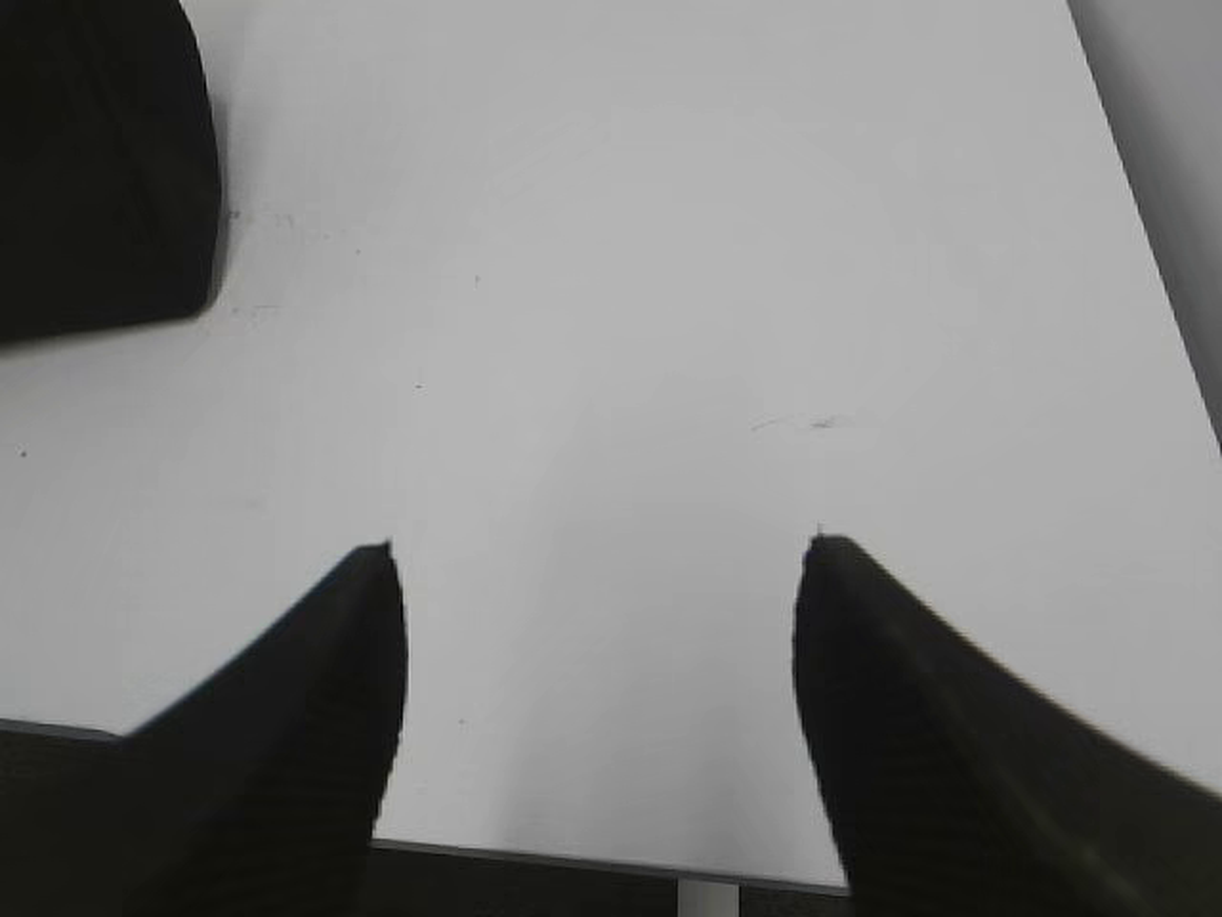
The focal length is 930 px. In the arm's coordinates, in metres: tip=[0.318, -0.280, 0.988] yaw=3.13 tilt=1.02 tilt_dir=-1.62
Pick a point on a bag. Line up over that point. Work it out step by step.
Bag: at (96, 163)
Spot straight below the gripper: (553, 885)
Error right in the picture ≈ -0.171 m
Error up in the picture ≈ 0.222 m
Picture right, in the arm's axes = (cos(yaw), sin(yaw)) = (cos(3.13), sin(3.13)) = (-1.000, 0.012)
Picture up, in the arm's axes = (-sin(yaw), cos(yaw)) = (-0.012, -1.000)
Move = error right × picture right + error up × picture up = -0.171 × (-1.000, 0.012) + 0.222 × (-0.012, -1.000) = (0.168, -0.224) m
Goal = tip + move = (0.318, -0.280) + (0.168, -0.224) = (0.486, -0.504) m
Distance to move = √(0.168² + (-0.224)²) = 0.280 m
Lined up already (within 0.02 m)? 0.280 ≥ 0.02, so no
